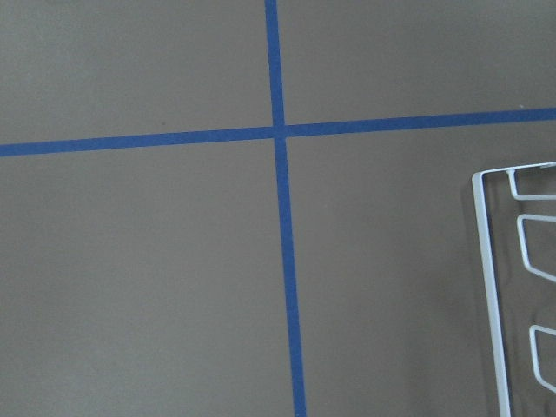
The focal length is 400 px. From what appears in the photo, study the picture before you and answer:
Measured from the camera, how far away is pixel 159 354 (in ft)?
1.12

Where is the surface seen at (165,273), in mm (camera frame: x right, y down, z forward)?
(-95, 53, 341)

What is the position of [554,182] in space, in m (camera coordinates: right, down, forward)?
(0.223, -0.023, 0.324)

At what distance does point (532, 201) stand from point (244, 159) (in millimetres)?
237

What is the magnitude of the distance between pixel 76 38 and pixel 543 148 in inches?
15.75

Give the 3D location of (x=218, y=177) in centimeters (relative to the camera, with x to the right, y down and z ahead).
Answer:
(-5.0, -2.7, 33.9)

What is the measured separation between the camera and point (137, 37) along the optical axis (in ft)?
1.12

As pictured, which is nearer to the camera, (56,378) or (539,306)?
(539,306)

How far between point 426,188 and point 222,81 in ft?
0.63

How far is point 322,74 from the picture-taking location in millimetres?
335

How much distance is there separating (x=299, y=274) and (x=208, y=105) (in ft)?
0.53

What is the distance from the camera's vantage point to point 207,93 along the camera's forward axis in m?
0.34

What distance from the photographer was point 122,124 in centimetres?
34.3

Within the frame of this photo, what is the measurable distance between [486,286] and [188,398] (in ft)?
0.87

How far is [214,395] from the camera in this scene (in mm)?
340

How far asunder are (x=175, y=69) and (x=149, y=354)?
0.24 meters

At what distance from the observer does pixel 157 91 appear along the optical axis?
341 millimetres

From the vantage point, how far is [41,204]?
34.7 cm

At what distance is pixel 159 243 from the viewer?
1.121ft
